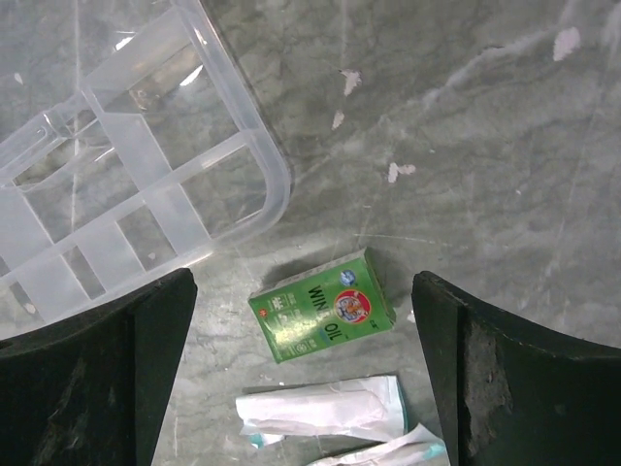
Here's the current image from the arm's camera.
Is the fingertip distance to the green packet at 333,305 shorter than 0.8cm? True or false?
false
